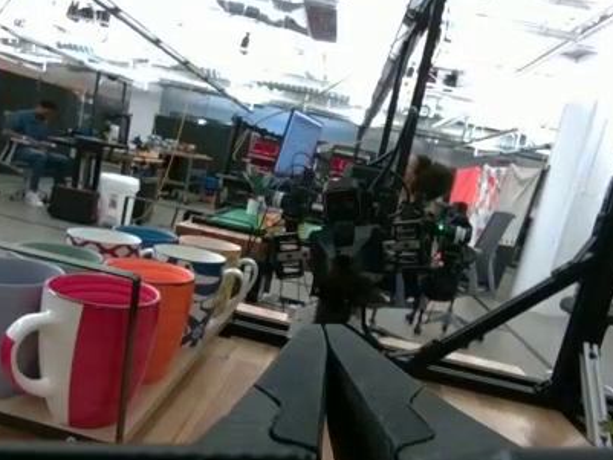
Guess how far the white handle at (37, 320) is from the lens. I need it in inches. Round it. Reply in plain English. The white handle at (37, 320) sits 14in from the camera.
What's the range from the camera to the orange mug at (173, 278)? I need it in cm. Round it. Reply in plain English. The camera sees the orange mug at (173, 278) at a depth of 49cm.
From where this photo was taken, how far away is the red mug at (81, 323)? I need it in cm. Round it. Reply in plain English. Along the camera's viewing axis, the red mug at (81, 323) is 35cm out.
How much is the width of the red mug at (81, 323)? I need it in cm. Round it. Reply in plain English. In reality, the red mug at (81, 323) is 8cm wide.
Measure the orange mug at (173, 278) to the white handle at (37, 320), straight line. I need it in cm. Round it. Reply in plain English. The white handle at (37, 320) lies at a distance from the orange mug at (173, 278) of about 15cm.
